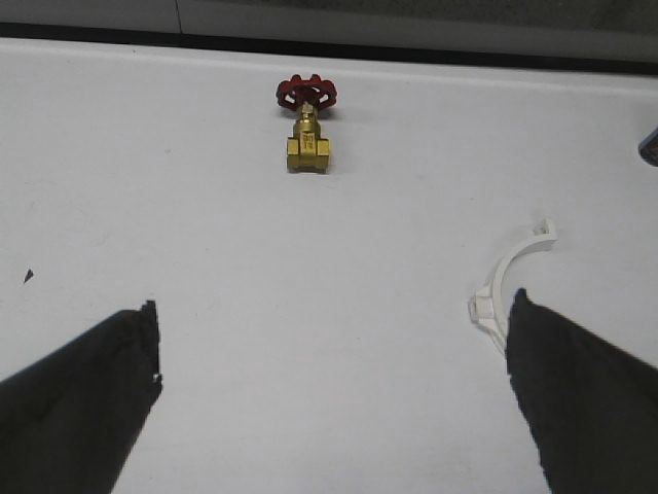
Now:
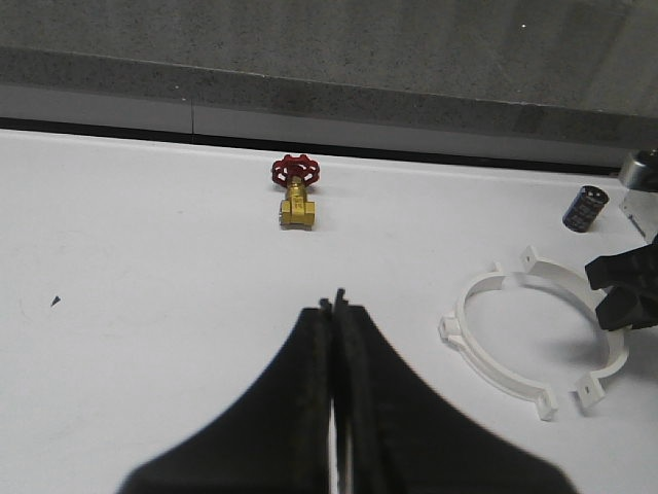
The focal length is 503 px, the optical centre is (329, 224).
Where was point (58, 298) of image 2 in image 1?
[31, 273]
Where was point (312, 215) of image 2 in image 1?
[325, 157]
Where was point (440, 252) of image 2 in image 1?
[480, 200]
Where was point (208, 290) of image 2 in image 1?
[201, 259]
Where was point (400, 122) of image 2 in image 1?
[445, 18]
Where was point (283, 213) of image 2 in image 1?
[289, 155]
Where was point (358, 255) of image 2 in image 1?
[379, 207]
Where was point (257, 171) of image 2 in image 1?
[261, 86]
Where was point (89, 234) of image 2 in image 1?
[62, 184]
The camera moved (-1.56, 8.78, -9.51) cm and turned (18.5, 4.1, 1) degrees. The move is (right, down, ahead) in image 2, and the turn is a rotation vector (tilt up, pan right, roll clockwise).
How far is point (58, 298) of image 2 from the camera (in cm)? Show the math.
Match in image 1: (31, 273)
Lens distortion: small
Corrected for the turn = (31, 273) rotated by (-18.5, -4.1, -1) degrees = (-49, 463)
Shift in y = 463 - 298 = 165 px
Pixels from centre = 463 - 224 = 239 px
Depth = (focal length × move down - pixels from centre × move ahead) / shift = (503 × 8.78 - 239 × (-9.51)) / 165 = (4416.34 - (-2272.89)) / 165 = 6689.23 / 165 = 40.5 cm
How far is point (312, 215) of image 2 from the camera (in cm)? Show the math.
Match in image 1: (325, 157)
Lens distortion: small
Corrected for the turn = (325, 157) rotated by (-18.5, -4.1, -1) degrees = (289, 321)
Shift in y = 321 - 215 = 106 px
Pixels from centre = 321 - 224 = 97 px
Depth = (focal length × move down - pixels from centre × move ahead) / shift = (503 × 8.78 - 97 × (-9.51)) / 106 = (4416.34 - (-922.47)) / 106 = 5338.81 / 106 = 50.4 cm
